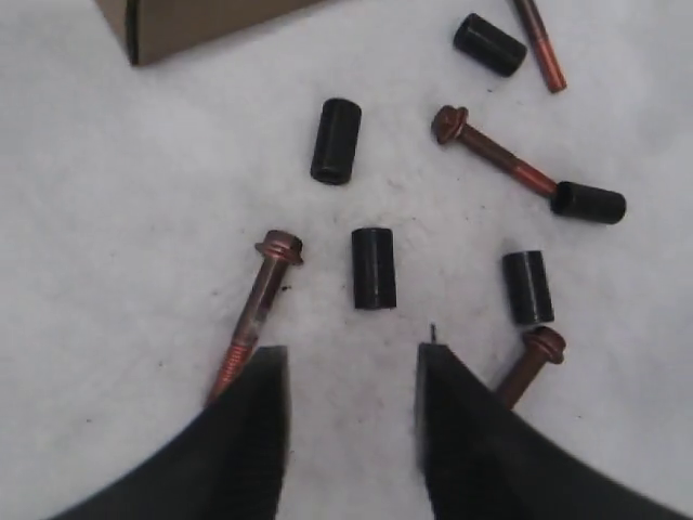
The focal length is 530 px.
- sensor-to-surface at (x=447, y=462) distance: 9 centimeters.
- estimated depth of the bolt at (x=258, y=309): 20 centimeters.
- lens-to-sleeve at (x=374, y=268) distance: 22 centimeters.
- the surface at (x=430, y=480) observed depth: 11 centimeters.
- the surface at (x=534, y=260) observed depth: 25 centimeters.
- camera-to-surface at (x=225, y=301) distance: 21 centimeters.
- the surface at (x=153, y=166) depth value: 21 centimeters.
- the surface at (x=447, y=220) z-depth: 25 centimeters.
